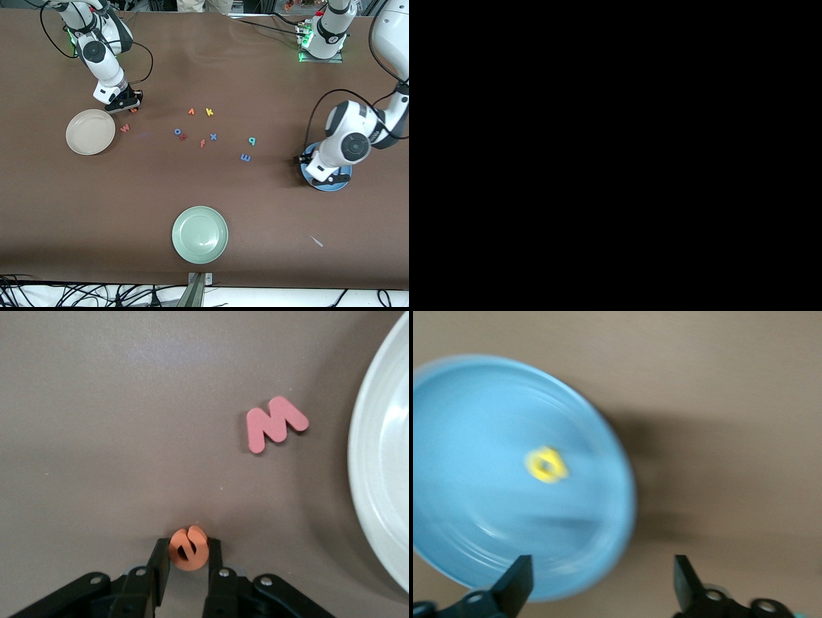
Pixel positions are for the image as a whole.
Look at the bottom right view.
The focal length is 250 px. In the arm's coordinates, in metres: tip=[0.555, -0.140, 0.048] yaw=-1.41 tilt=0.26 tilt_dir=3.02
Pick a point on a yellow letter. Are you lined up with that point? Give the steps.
Yellow letter: at (547, 465)
Spot straight below the gripper: (609, 533)
Gap right in the picture ≈ -0.049 m
Gap up in the picture ≈ 0.052 m
Picture right, in the arm's axes = (cos(yaw), sin(yaw)) = (cos(-1.41), sin(-1.41)) = (0.160, -0.987)
Picture up, in the arm's axes = (-sin(yaw), cos(yaw)) = (0.987, 0.160)
Move = gap right × picture right + gap up × picture up = -0.049 × (0.160, -0.987) + 0.052 × (0.987, 0.160) = (0.043, 0.057) m
New position = tip + move = (0.555, -0.140) + (0.043, 0.057) = (0.598, -0.083) m
Length of the move = √(0.043² + 0.057²) = 0.071 m
Lined up (within 0.02 m)? 0.071 ≥ 0.02, so no
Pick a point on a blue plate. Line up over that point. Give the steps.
Blue plate: at (477, 406)
Spot straight below the gripper: (609, 533)
Gap right in the picture ≈ -0.098 m
Gap up in the picture ≈ 0.097 m
Picture right, in the arm's axes = (cos(yaw), sin(yaw)) = (cos(-1.41), sin(-1.41)) = (0.160, -0.987)
Picture up, in the arm's axes = (-sin(yaw), cos(yaw)) = (0.987, 0.160)
Move = gap right × picture right + gap up × picture up = -0.098 × (0.160, -0.987) + 0.097 × (0.987, 0.160) = (0.080, 0.112) m
New position = tip + move = (0.555, -0.140) + (0.080, 0.112) = (0.635, -0.028) m
Length of the move = √(0.080² + 0.112²) = 0.138 m
Lined up to begin with (within 0.02 m)? 0.138 ≥ 0.02, so no
